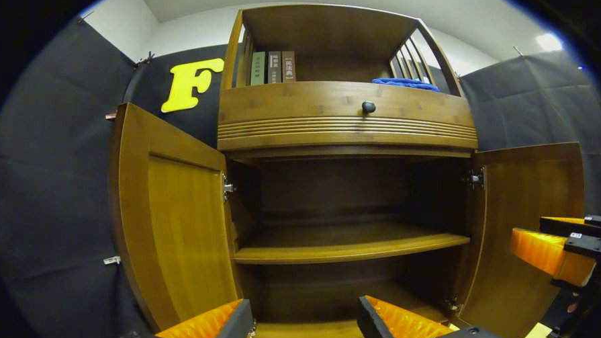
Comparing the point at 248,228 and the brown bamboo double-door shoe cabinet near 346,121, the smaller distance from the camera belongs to the brown bamboo double-door shoe cabinet near 346,121.
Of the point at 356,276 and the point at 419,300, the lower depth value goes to the point at 419,300.
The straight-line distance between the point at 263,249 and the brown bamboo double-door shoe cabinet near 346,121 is 13.3 in.
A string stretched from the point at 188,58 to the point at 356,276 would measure 54.8 in.
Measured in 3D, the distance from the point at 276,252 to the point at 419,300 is 20.7 in.
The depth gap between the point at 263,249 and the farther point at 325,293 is 8.2 in.
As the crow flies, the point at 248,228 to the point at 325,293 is 16.0 in.
